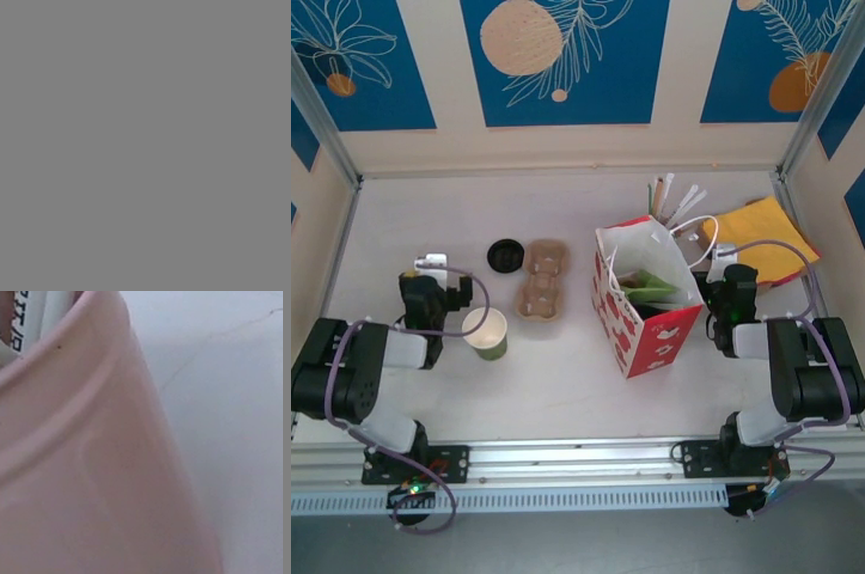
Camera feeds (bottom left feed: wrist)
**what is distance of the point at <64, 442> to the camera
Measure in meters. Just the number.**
0.116

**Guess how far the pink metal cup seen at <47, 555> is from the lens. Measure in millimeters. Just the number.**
127

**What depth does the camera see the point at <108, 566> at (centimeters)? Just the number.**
13.8

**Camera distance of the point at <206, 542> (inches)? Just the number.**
7.1

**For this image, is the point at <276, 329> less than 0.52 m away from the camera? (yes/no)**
yes

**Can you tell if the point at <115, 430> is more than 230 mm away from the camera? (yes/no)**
no

